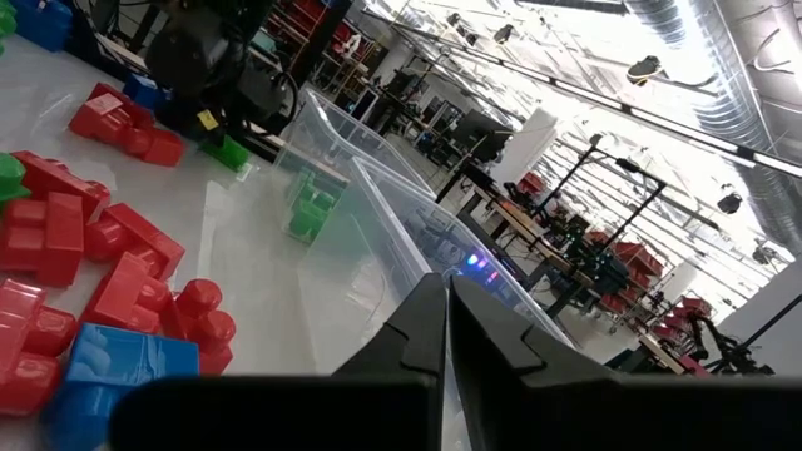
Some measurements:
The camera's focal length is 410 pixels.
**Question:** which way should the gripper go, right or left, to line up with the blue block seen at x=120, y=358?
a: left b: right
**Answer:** a

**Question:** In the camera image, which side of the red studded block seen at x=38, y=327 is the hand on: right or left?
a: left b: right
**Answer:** b

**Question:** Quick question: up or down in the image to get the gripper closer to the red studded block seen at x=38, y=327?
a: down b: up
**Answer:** a

